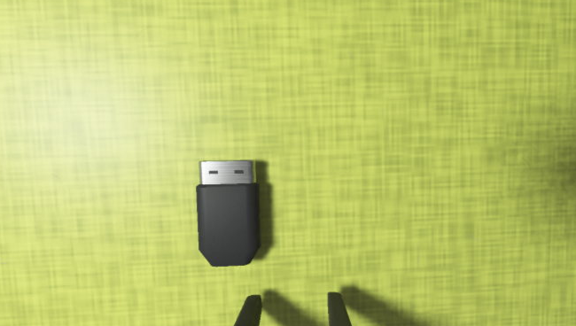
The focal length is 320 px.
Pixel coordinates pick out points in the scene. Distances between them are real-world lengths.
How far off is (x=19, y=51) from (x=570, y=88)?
0.20 m

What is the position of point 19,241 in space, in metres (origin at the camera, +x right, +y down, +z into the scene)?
(-0.097, 0.029, 0.124)

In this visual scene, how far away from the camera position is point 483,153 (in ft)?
0.40

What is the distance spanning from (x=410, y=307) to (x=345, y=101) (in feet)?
0.28

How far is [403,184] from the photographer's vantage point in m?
0.12

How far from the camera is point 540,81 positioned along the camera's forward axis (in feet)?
0.39

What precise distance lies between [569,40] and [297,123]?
0.366 ft

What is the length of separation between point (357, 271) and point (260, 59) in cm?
8.9

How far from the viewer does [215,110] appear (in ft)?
0.40

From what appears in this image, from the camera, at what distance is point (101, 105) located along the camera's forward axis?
0.12m

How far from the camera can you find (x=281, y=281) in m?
0.12

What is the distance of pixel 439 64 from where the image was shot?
119 millimetres

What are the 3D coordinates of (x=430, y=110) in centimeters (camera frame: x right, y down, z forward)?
(5.5, -2.0, 12.0)

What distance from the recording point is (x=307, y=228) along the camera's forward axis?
0.12m

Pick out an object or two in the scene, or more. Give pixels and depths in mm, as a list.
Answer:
- plug (228, 212): 114 mm
